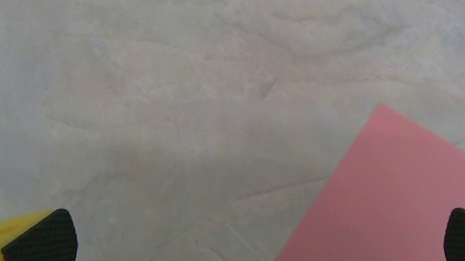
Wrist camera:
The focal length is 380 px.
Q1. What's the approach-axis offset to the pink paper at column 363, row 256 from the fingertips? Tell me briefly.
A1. 30 millimeters forward.

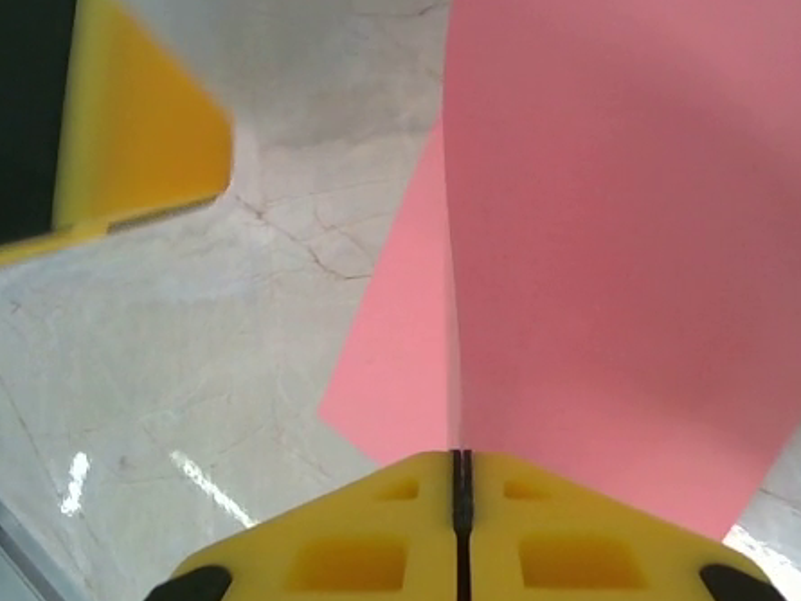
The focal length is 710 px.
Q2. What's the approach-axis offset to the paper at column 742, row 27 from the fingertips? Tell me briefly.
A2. 69 millimeters forward.

